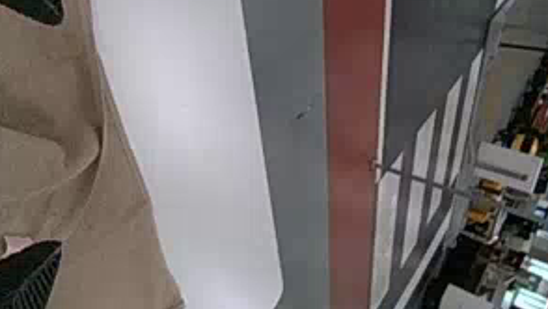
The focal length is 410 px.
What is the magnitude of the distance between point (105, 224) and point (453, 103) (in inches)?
221.69

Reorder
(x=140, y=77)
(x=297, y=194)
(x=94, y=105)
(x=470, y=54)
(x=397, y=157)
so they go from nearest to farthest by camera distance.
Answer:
1. (x=94, y=105)
2. (x=140, y=77)
3. (x=297, y=194)
4. (x=397, y=157)
5. (x=470, y=54)

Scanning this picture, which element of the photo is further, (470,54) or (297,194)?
(470,54)

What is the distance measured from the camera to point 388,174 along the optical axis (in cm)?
408.4

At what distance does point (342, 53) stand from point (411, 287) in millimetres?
5261

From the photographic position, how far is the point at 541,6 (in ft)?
27.68

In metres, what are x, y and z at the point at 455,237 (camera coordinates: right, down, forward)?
(3.622, 1.660, 8.707)

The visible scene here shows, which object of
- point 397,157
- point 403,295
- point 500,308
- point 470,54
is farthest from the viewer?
point 500,308

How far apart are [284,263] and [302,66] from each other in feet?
4.52

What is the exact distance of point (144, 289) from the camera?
1.714 ft

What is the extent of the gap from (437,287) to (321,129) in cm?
707.2

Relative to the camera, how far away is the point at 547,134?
9.44 m

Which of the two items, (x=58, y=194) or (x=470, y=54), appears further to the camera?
(x=470, y=54)

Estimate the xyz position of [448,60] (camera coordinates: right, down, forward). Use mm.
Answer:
(1902, -1046, 4643)

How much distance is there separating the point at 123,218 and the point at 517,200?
9076 millimetres

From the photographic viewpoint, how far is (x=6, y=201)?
32.8cm

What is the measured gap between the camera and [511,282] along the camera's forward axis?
28.633 ft

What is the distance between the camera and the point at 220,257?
2.182 ft

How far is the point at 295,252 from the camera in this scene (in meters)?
2.93

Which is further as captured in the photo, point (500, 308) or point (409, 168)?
point (500, 308)

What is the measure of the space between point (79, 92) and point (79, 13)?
72 mm

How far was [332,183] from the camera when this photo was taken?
10.081ft

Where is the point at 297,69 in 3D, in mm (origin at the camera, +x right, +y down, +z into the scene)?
(120, -462, 2203)
